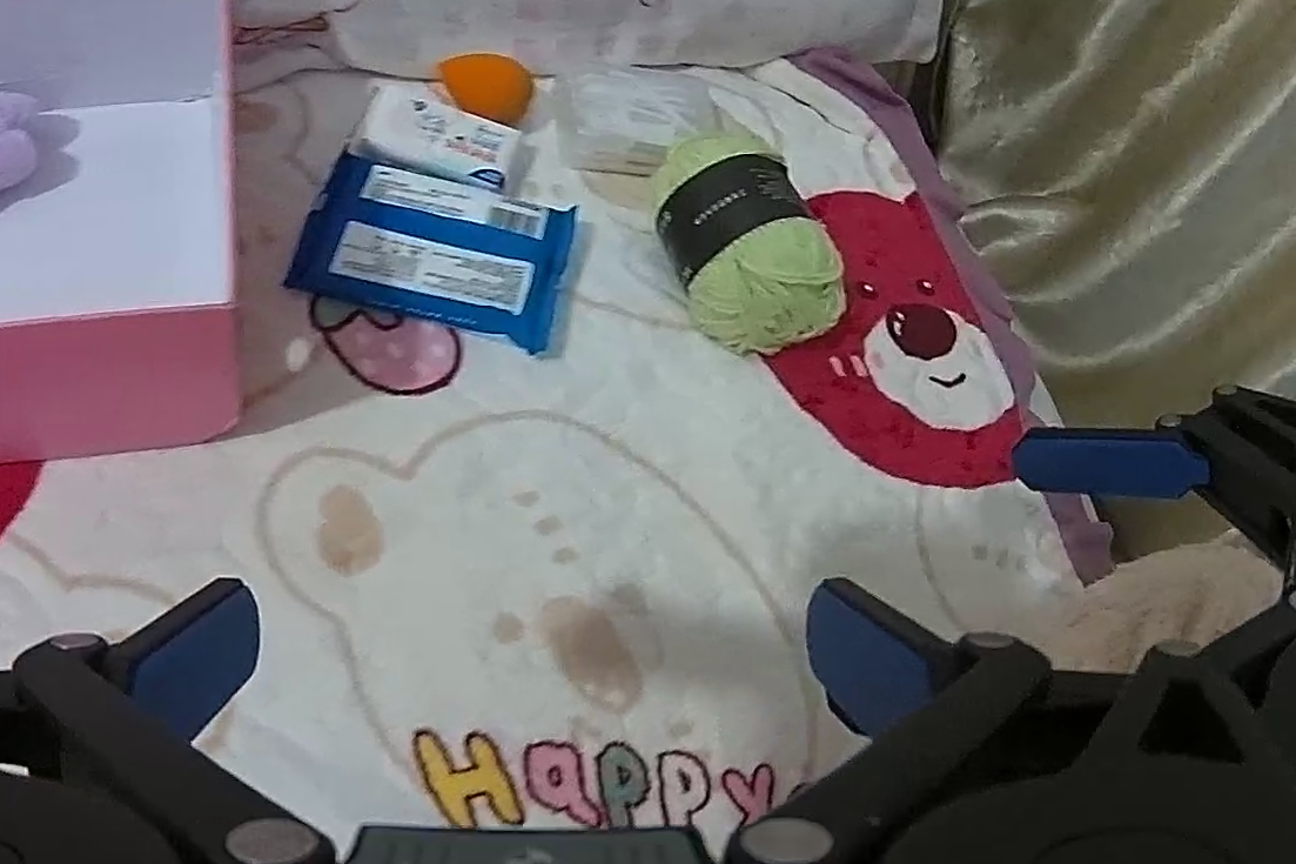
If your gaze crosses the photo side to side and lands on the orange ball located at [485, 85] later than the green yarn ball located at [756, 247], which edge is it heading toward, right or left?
Left

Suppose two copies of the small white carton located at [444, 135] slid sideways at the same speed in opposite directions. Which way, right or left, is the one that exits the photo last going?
Right

